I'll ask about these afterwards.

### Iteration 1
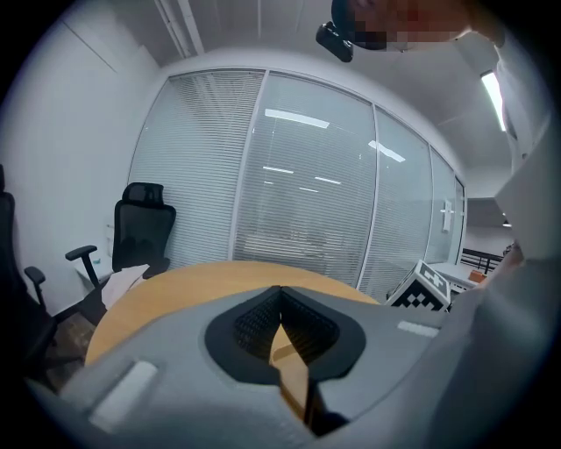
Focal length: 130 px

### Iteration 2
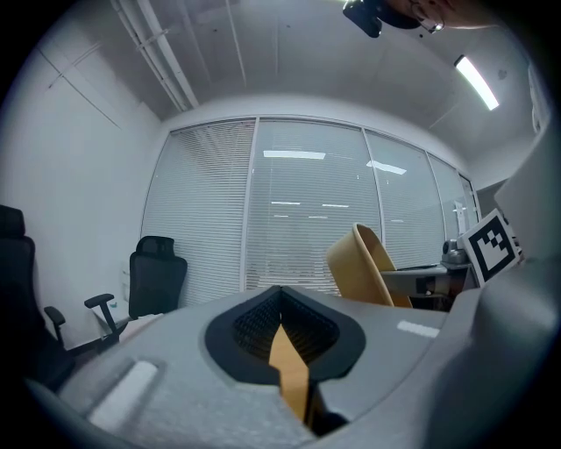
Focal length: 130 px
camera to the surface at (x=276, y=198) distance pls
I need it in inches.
Around 40.0 in

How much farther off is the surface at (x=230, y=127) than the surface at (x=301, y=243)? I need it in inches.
Around 7.0 in

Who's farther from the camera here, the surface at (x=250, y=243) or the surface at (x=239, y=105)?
The surface at (x=239, y=105)

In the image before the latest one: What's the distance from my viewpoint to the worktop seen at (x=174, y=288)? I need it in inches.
Around 15.1 in

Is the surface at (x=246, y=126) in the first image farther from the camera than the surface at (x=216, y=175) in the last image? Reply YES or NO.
NO

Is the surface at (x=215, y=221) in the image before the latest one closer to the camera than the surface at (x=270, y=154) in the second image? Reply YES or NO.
YES

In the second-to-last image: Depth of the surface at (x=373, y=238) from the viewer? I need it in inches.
Around 41.2 in

